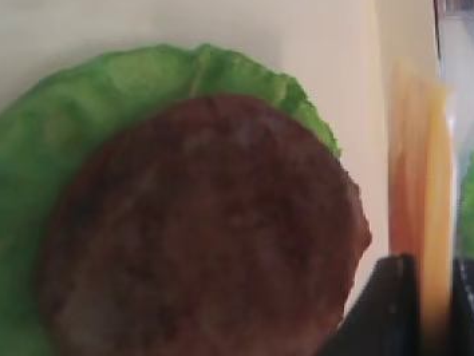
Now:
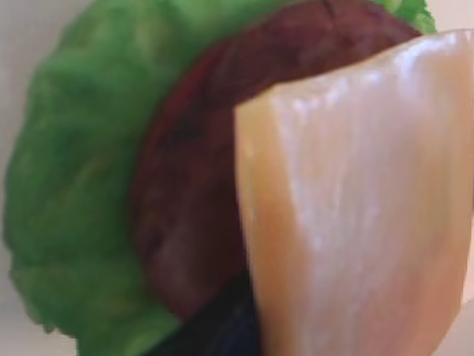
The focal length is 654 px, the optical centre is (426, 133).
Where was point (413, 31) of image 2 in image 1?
[289, 120]
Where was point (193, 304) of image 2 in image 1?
out of view
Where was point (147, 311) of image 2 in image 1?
out of view
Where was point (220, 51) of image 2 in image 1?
[116, 142]
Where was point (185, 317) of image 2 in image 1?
out of view
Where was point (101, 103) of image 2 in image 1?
[13, 189]
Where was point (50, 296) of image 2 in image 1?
out of view
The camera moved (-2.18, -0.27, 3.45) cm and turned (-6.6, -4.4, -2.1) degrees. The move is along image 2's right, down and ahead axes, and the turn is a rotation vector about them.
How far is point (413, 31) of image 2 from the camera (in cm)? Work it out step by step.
Match in image 1: (289, 120)
Lens distortion: small
With the camera's turn undone = (289, 120) rotated by (6.6, 4.4, 2.1) degrees = (342, 41)
Shift in x = 342 − 413 = -71 px
Pixels from centre = 342 − 426 = -84 px
Depth = (focal length × move right − pixels from centre × move ahead) / shift = (654 × (-2.18) − (-84) × 3.45) / (-71) = (-1425.72 − (-289.8)) / (-71) = -1135.92 / (-71) = 16.0 cm
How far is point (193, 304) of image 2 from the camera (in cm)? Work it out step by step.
Match in image 1: out of view, so can't triangulate
Depth ≈ 13.9 cm
